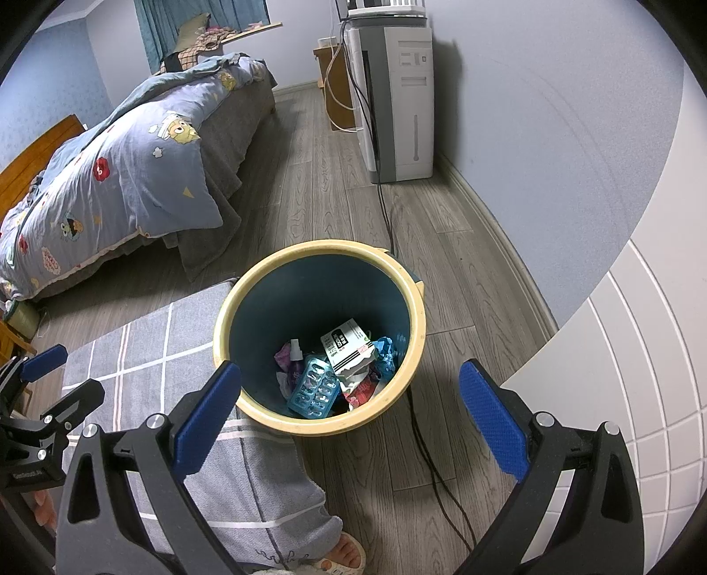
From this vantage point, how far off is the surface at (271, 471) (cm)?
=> 25.0 centimeters.
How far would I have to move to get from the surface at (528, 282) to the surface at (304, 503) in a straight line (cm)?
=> 59.7 centimeters.
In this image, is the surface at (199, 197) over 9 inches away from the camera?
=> Yes.
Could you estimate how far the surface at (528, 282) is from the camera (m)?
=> 0.519 meters.
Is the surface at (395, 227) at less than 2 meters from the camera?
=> Yes.
